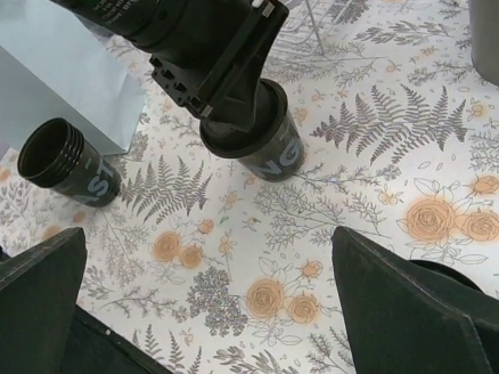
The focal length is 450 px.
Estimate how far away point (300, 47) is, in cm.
58.8
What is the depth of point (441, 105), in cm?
45.1
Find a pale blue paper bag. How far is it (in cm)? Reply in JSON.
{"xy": [19, 65], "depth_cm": 51.7}
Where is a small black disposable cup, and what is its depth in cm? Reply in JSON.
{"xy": [57, 160], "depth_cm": 53.4}
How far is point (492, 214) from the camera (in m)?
0.380
